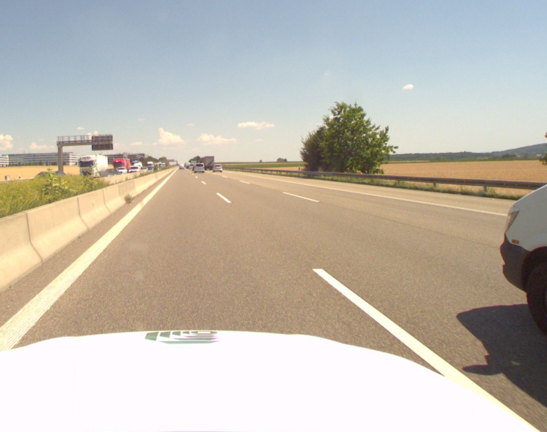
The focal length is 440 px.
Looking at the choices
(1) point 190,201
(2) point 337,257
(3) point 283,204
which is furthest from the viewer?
(1) point 190,201

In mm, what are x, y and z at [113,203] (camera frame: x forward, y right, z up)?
(14583, -5516, 385)

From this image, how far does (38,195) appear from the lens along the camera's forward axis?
8315mm

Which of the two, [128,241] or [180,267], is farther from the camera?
[128,241]

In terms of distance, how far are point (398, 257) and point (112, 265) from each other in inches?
181

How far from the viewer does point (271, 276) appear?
20.6 feet

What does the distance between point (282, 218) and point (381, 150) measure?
35176mm

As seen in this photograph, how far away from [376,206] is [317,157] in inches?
1480

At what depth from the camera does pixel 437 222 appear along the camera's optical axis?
12.5 metres

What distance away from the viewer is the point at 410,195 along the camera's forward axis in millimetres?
22563

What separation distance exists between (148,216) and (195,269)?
6.77m

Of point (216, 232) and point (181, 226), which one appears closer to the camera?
point (216, 232)

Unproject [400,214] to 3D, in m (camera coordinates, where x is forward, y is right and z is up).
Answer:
(14.21, 3.54, 0.10)

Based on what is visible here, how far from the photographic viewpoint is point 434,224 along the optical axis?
1218 centimetres

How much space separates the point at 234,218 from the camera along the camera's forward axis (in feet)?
41.5

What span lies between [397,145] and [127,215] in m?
40.0

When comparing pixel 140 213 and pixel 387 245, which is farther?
pixel 140 213

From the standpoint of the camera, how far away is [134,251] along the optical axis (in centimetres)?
771

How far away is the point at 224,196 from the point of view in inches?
863

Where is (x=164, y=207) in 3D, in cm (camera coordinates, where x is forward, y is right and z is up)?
(1601, -407, 30)

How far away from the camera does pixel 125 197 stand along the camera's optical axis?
17482 mm

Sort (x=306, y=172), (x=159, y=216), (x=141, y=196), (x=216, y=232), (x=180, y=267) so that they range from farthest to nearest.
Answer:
(x=306, y=172) > (x=141, y=196) > (x=159, y=216) > (x=216, y=232) > (x=180, y=267)

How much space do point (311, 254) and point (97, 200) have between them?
278 inches
